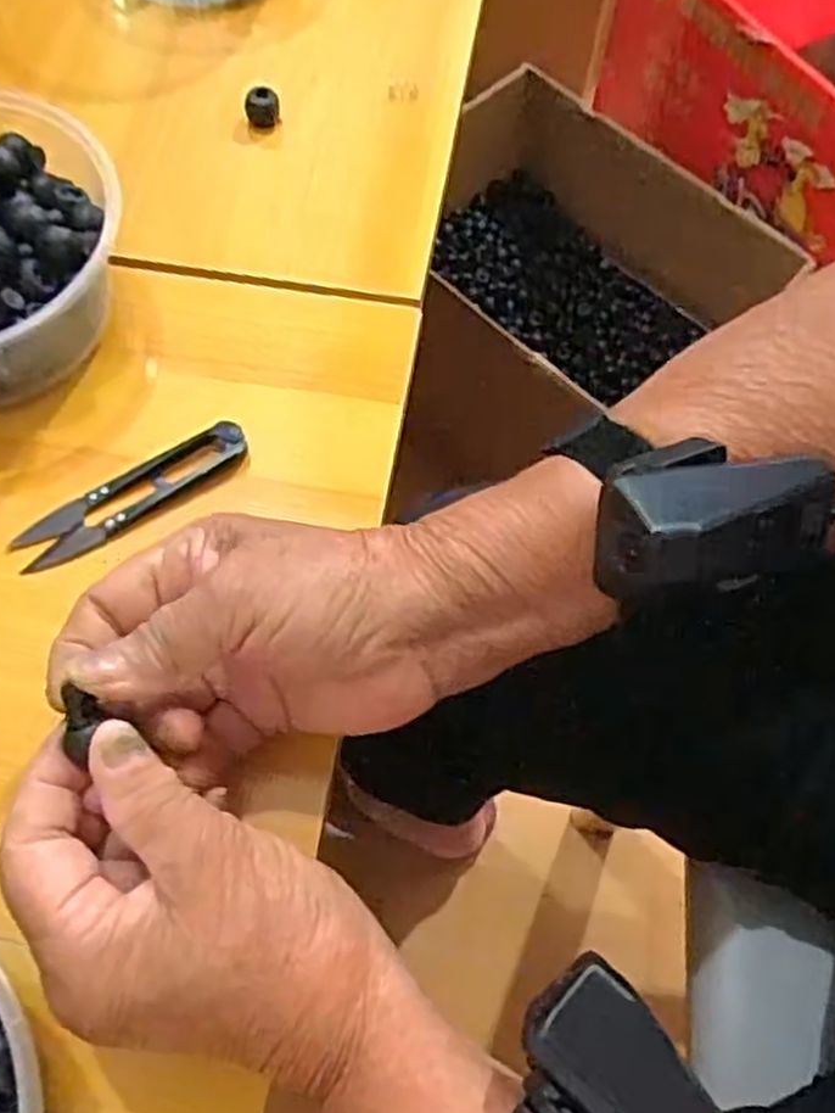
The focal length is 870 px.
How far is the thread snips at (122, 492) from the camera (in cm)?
35.3
